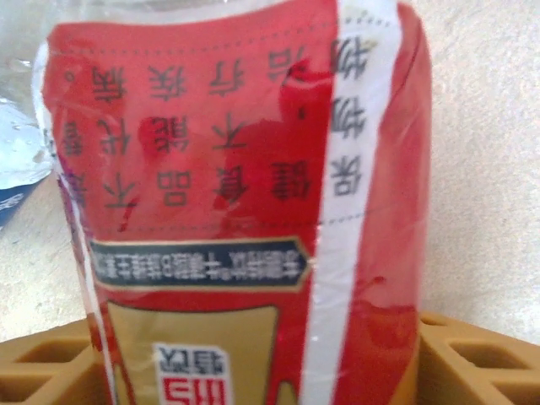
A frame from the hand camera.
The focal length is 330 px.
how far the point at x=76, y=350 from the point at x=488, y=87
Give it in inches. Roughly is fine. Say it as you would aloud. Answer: four inches
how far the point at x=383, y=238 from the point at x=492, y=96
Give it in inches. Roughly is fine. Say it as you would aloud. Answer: two inches
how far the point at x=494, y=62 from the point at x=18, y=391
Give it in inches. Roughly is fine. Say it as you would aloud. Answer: five inches
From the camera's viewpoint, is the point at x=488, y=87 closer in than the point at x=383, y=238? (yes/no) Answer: no
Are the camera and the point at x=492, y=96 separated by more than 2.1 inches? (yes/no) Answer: yes
